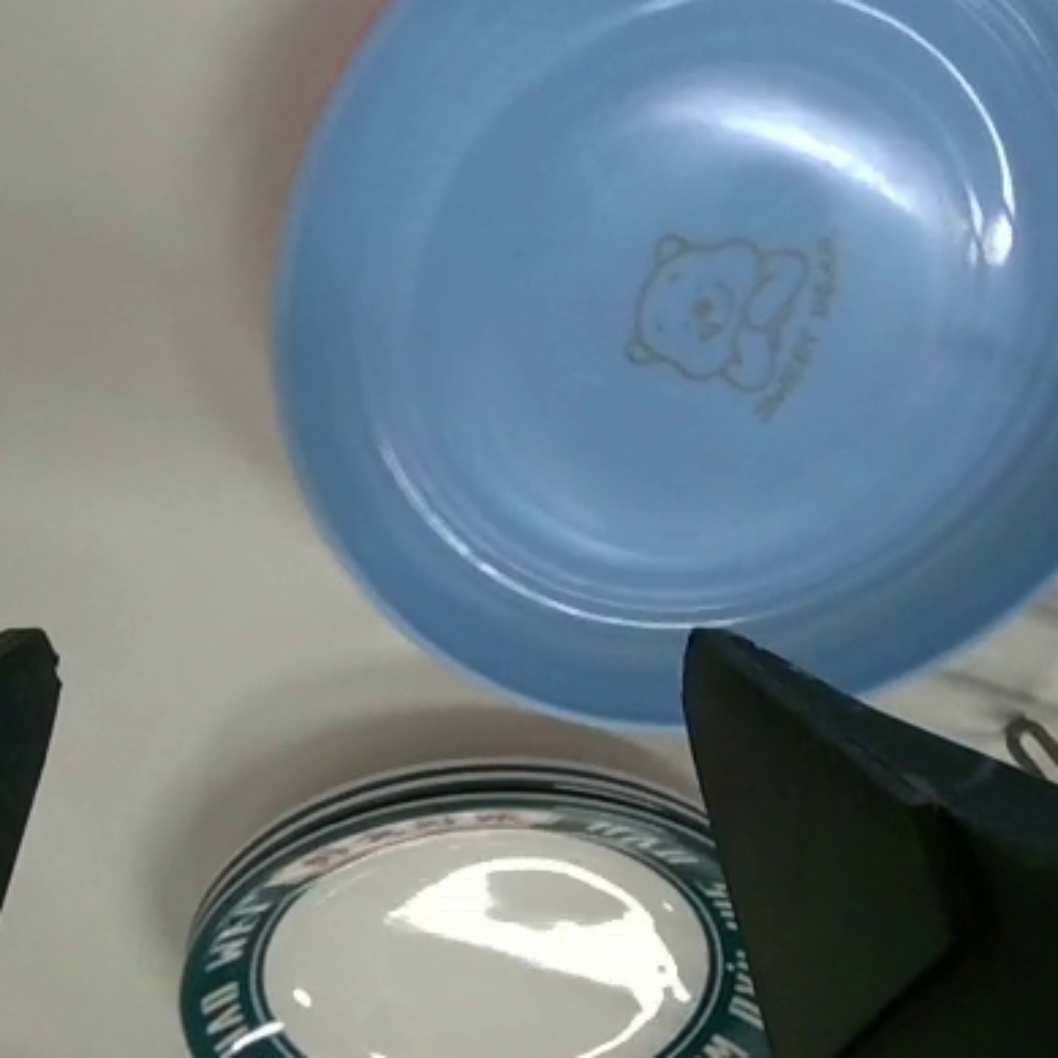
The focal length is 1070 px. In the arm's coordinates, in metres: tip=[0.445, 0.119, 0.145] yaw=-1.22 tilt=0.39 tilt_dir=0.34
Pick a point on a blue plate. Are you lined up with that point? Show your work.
Blue plate: at (765, 227)
Where the gripper would land: (375, 369)
Gap right in the picture ≈ 0.090 m
Gap up in the picture ≈ 0.030 m
Picture right, in the arm's axes = (cos(yaw), sin(yaw)) = (cos(-1.22), sin(-1.22)) = (0.344, -0.939)
Picture up, in the arm's axes = (-sin(yaw), cos(yaw)) = (0.939, 0.344)
Move = gap right × picture right + gap up × picture up = 0.090 × (0.344, -0.939) + 0.030 × (0.939, 0.344) = (0.059, -0.074) m
Target = tip + move = (0.445, 0.119) + (0.059, -0.074) = (0.504, 0.045) m
Length of the move = √(0.059² + (-0.074)²) = 0.095 m
Lined up (within 0.02 m)? 0.095 ≥ 0.02, so no
